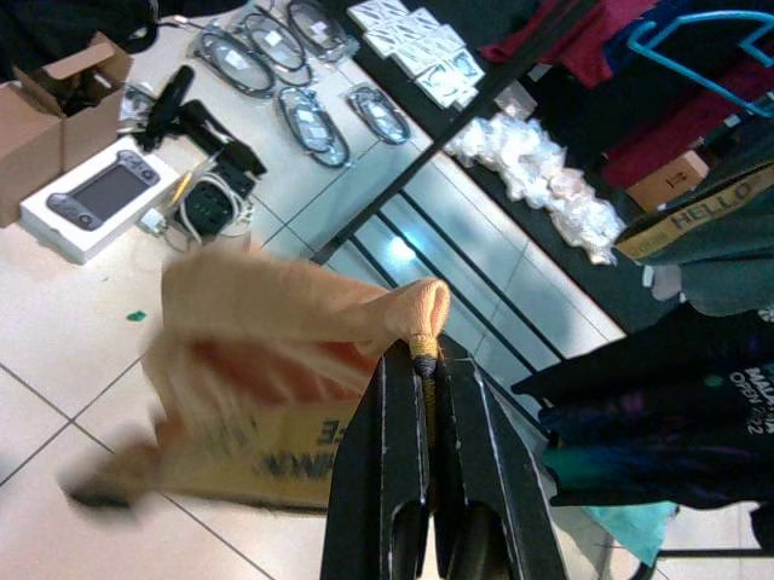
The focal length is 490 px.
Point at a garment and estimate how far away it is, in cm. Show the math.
Location: (646, 434)
Edge pixels: (643, 330), (643, 502)
Apparent size = 502 - 330 = 172 px
Physical size ≈ 31.6 cm
Depth = focal length · physical size / apparent size = 490 · 31.6 / 172 = 90.0 cm
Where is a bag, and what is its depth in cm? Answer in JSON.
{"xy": [41, 30], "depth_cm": 77.1}
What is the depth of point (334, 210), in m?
1.104
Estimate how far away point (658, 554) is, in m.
1.058
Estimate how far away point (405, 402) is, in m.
0.082
